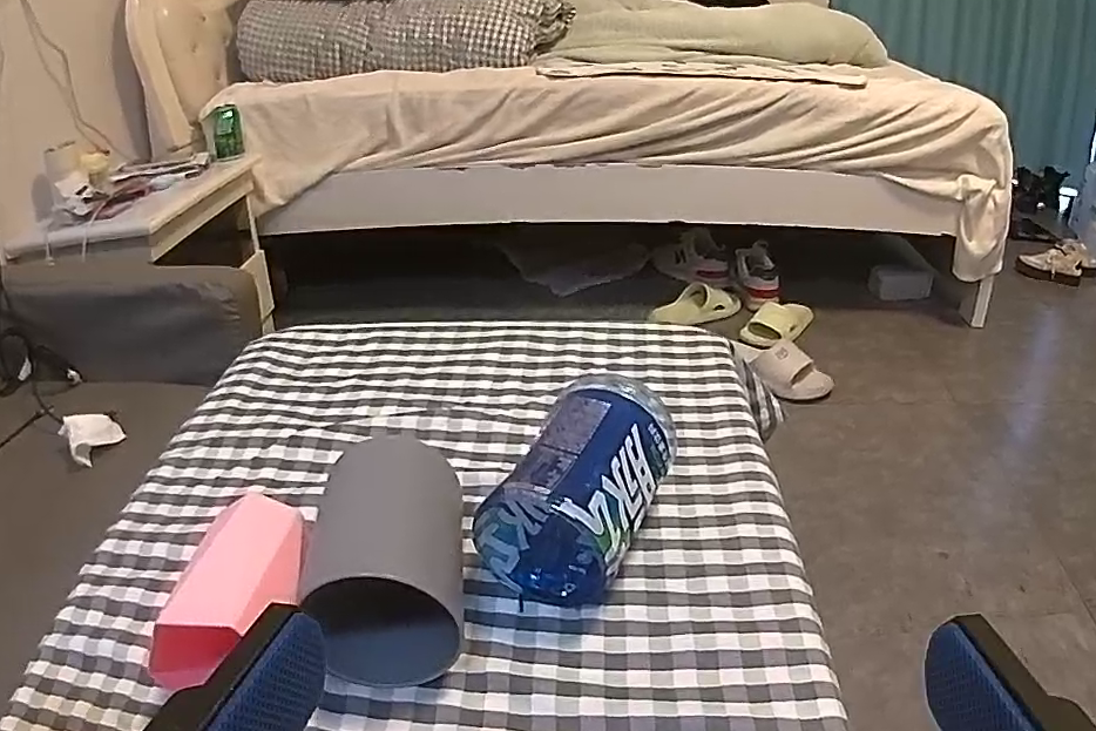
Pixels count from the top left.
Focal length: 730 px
1. how wide would u say the blue bottle near (554, 529) is
A: 10.3 centimetres
B: 6.3 centimetres
B
2. For the log: distance between the smooth grey cup near (384, 561) and the blue bottle near (554, 529)?
A: 1.6 centimetres
B: 3.4 centimetres
C: 7.4 centimetres
D: 16.1 centimetres
C
3. What is the longest dimension of the blue bottle near (554, 529)?
A: 26.5 centimetres
B: 12.1 centimetres
B
